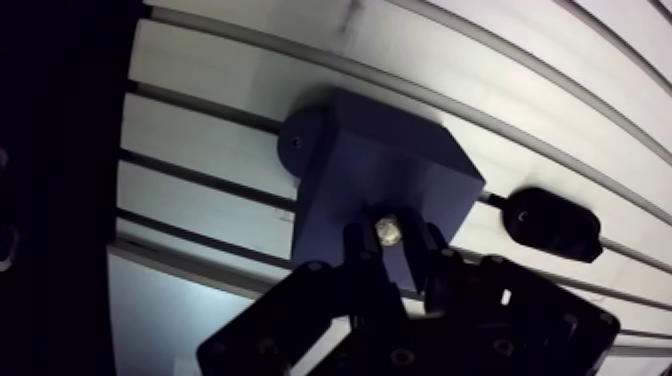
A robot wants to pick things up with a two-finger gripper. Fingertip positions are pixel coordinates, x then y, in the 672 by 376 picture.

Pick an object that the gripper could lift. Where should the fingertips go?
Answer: [[542, 255], [572, 194]]

